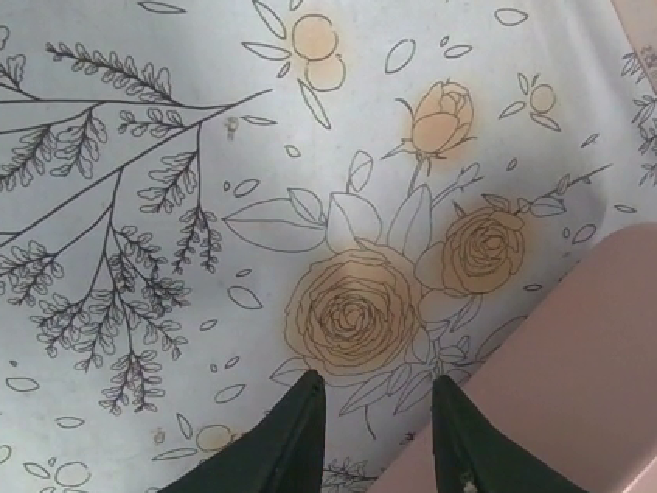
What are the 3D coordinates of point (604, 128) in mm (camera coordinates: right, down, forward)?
(78, -33, 185)

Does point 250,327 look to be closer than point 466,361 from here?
Yes

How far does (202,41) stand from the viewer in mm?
151

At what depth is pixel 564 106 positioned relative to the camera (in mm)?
180

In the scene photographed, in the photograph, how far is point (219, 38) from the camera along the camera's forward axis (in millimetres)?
152

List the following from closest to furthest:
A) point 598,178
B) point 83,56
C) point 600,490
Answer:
point 600,490, point 83,56, point 598,178

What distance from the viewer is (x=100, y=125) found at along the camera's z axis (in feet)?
0.496

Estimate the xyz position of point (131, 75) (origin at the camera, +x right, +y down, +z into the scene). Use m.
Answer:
(-0.042, -0.036, 0.150)

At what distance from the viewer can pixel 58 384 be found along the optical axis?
16.7 cm

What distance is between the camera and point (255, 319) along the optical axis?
175 mm

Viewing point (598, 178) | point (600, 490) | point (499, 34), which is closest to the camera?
point (600, 490)

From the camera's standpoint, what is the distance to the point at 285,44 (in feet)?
0.511

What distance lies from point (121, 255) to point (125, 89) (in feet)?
0.124

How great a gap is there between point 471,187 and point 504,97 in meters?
0.025

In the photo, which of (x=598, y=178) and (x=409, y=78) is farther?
(x=598, y=178)

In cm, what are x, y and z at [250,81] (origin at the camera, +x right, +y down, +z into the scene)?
(-1.7, -3.7, 15.6)

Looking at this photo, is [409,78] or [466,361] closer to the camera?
[409,78]

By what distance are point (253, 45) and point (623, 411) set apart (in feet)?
0.369

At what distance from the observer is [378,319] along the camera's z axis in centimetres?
18.5

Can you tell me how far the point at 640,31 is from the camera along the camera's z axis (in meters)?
0.178

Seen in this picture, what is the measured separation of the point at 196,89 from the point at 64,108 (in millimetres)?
28

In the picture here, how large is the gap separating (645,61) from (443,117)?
62 mm
